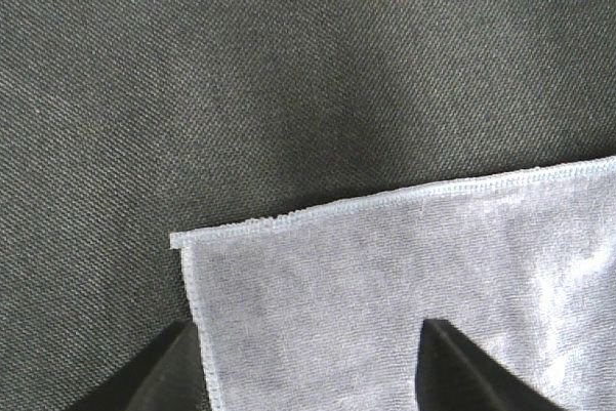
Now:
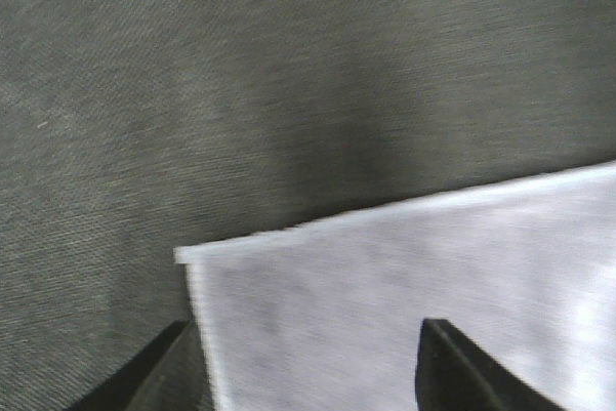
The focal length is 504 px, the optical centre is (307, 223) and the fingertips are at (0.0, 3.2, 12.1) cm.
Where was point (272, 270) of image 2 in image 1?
[261, 256]
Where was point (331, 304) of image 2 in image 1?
[317, 289]
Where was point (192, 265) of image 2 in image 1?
[184, 251]
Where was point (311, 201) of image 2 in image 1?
[302, 189]
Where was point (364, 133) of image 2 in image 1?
[355, 123]
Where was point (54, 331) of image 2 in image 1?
[48, 313]
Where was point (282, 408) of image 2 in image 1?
[267, 386]
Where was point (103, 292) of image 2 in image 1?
[96, 276]
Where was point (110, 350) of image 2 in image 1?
[102, 331]
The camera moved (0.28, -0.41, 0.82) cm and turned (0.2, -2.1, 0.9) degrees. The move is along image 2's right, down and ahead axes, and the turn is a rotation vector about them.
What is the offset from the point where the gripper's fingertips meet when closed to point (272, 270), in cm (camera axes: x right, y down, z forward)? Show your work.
Match in image 1: (261, 256)
Lens distortion: small
Without the rotation = (261, 256) rotated by (-0.2, 2.1, -0.9) degrees = (280, 258)
Parallax in y = 258 - 270 = -12 px
Pixels from centre = 258 - 223 = 35 px
Depth = (focal length * move down - pixels from centre * move ahead) / parallax = (504 * (-0.41) - 35 * 0.82) / (-12) = (-206.64 - 28.7) / (-12) = -235.34 / (-12) = 19.6 cm
Right of the camera = (x - centre x) * depth / focal length = (272 - 307) * 19.6 / 504 = -1.4 cm
Down from the camera = (y - centre y) * depth / focal length = (270 - 223) * 19.6 / 504 = 1.8 cm
From the fingertips = (right, down, depth) - fingertips = (-1.4, 1.8, 19.6) - (0.0, 3.2, 12.1) = (-1.4, -1.4, 7.5) cm
If I closed now, would that point be between the fingertips? no
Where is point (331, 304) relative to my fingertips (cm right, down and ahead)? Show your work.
Match in image 1: (317, 289)
Lens distortion: small, but there's too little parallax to triangulate reliably
Depth ≈ 18.7 cm
Right of the camera = (x - centre x) * depth / focal length = (331 - 307) * 18.7 / 504 = 0.9 cm
Down from the camera = (y - centre y) * depth / focal length = (304 - 223) * 18.7 / 504 = 3.0 cm
From the fingertips = (right, down, depth) - fingertips = (0.9, 3.0, 18.7) - (0.0, 3.2, 12.1) = (0.9, -0.2, 6.6) cm
If I closed now, would that point be between the fingertips? no
